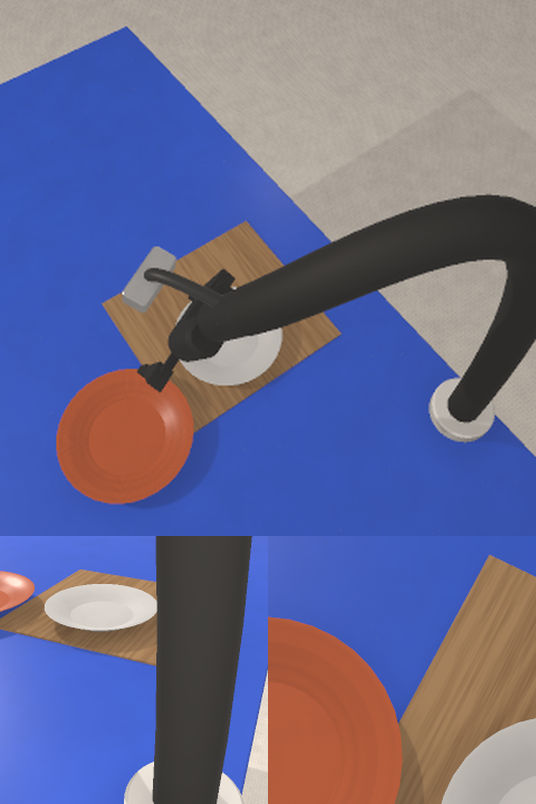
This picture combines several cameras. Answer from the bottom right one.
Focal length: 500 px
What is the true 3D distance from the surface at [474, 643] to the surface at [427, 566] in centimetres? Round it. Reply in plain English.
Looks like 7 centimeters.
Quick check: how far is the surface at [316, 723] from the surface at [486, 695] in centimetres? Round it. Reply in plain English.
Roughly 12 centimeters.
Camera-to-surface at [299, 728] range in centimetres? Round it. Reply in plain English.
It's about 34 centimeters away.
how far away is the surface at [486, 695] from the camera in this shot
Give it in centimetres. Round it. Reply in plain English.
Close to 36 centimeters.
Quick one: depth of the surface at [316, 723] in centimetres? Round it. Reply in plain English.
Around 34 centimeters.
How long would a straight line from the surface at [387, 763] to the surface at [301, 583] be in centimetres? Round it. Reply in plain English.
Approximately 15 centimeters.
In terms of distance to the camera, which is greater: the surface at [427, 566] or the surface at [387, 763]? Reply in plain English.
The surface at [427, 566] is more distant.
